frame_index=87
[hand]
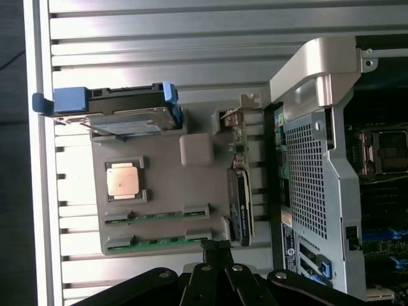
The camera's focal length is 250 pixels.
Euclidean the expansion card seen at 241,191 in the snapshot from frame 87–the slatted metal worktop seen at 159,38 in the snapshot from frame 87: 10.2 in
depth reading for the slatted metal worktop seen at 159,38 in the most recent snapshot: 14.8 in
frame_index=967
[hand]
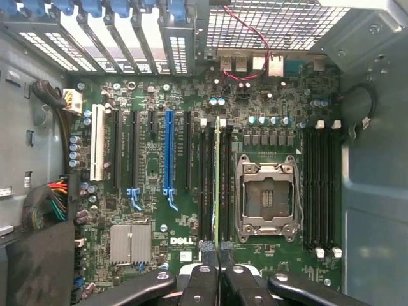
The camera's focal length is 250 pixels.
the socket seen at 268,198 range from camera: 11.7 in
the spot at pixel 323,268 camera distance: 11.7 in
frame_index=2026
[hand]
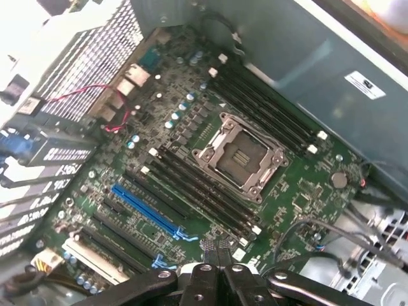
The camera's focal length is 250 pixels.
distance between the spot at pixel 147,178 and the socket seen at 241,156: 4.6 in
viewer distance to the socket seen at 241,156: 12.1 in
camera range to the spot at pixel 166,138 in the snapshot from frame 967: 11.4 in
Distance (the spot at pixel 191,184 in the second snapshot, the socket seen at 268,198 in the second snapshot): 3.6 in
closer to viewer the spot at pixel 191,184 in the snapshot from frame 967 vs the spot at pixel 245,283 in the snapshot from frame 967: the spot at pixel 245,283 in the snapshot from frame 967
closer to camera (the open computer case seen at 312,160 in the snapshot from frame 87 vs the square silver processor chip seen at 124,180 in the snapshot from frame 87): the open computer case
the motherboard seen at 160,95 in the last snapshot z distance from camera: 11.5 in
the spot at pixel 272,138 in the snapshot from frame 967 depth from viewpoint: 11.7 in
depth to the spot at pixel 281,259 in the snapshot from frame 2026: 12.1 in
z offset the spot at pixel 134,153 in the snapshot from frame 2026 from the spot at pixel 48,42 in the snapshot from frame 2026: 6.0 in
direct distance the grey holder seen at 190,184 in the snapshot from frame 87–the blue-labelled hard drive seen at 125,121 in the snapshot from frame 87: 5.8 in
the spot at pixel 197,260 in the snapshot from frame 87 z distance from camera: 14.4 in
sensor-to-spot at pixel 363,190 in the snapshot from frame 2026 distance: 13.1 in
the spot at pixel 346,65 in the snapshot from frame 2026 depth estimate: 7.8 in
